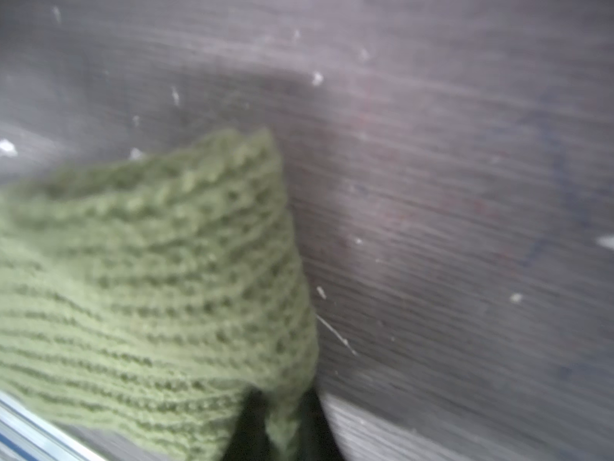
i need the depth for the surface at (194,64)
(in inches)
2.8
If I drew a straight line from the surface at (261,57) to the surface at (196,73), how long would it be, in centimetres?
2.1
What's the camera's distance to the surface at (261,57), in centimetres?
6.7
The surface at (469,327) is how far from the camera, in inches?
3.0
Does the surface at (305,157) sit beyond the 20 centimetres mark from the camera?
no
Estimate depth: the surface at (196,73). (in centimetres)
7.3
